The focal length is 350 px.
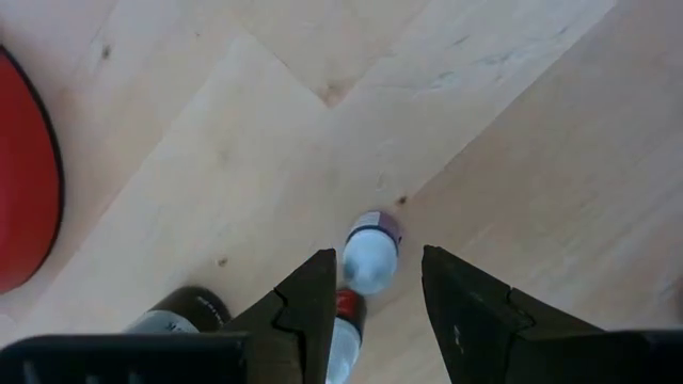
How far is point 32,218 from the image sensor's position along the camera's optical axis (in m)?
0.15

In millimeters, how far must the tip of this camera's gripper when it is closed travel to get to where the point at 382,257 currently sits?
4

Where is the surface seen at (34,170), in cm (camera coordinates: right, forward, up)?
(-13.1, 14.4, 1.1)

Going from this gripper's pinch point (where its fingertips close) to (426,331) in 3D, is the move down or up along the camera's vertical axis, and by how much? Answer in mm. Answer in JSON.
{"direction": "down", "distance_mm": 39}

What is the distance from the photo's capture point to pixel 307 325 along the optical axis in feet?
0.21

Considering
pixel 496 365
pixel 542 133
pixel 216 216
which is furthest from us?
pixel 216 216

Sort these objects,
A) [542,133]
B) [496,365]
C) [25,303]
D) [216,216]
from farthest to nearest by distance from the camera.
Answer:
[25,303] > [216,216] > [542,133] > [496,365]

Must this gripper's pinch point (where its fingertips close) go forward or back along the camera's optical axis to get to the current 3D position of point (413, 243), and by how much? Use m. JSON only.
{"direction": "forward", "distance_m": 0.030}

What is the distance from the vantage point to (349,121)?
0.13 metres

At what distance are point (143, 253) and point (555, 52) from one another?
0.19 metres

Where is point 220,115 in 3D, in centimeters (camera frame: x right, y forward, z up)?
(-5.0, 14.0, 3.2)

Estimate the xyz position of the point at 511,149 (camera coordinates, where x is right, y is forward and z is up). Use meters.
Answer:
(0.062, 0.128, 0.017)

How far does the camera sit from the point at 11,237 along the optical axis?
14.3 cm

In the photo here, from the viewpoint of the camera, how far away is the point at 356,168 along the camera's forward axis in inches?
5.38

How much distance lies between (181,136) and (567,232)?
0.519 ft

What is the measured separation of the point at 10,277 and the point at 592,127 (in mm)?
249

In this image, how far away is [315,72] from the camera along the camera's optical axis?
13.1 cm

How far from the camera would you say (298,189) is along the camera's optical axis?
14.2cm

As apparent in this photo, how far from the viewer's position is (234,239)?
0.15 m

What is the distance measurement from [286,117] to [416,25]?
0.194ft

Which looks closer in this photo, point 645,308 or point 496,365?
point 496,365

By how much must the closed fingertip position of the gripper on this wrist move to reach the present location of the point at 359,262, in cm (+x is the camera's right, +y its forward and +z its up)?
(-0.5, 0.3, -0.3)

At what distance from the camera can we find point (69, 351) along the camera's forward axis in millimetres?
35

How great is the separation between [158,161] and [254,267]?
0.201 feet

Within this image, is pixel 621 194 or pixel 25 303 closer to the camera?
pixel 621 194

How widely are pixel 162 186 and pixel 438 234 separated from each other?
0.12 metres

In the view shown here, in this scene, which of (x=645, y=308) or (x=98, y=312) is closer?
(x=645, y=308)
